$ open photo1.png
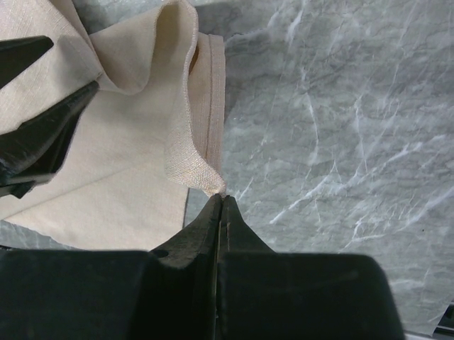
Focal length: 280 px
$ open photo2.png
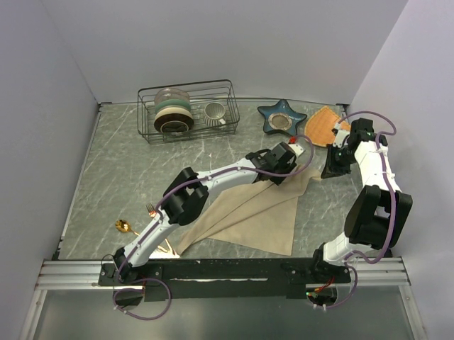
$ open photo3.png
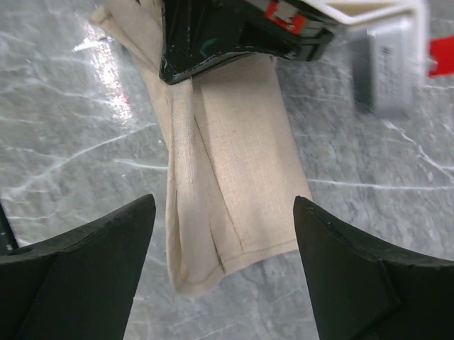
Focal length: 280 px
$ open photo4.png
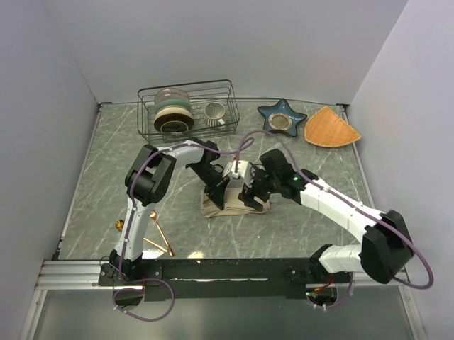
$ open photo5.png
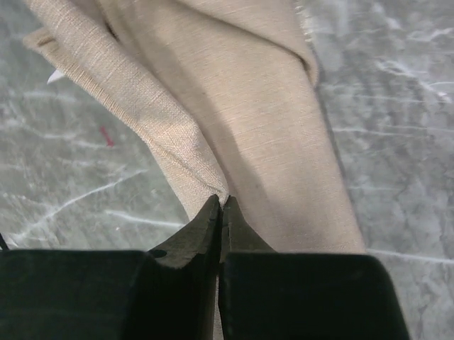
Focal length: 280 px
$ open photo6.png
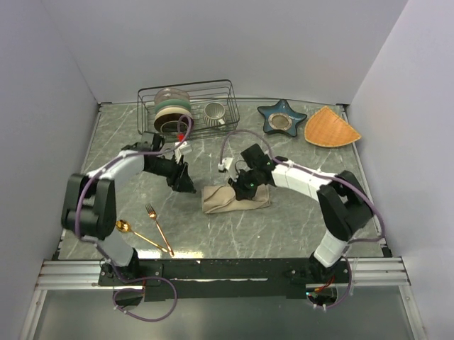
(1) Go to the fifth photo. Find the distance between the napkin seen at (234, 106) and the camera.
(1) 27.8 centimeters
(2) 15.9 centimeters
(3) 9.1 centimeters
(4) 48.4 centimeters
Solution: 2
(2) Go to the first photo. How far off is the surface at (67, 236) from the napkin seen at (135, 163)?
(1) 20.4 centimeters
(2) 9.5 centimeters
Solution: 1
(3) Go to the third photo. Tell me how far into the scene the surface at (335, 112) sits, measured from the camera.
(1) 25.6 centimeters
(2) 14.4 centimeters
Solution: 1
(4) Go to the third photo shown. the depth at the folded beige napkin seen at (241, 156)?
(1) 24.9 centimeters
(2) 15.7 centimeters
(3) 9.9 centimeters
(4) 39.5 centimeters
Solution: 1
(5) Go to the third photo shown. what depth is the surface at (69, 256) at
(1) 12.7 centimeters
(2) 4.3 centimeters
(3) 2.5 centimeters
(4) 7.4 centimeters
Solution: 4
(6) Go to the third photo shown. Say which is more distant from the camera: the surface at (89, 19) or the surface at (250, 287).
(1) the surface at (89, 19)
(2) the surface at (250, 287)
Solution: 2
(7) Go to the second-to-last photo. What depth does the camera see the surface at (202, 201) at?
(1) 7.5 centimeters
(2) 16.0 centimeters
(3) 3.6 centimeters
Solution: 2
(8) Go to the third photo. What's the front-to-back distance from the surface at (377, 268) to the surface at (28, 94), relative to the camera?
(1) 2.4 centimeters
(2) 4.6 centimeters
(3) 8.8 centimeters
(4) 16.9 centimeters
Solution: 4
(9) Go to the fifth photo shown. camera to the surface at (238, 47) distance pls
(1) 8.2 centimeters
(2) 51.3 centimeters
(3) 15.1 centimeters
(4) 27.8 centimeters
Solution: 3
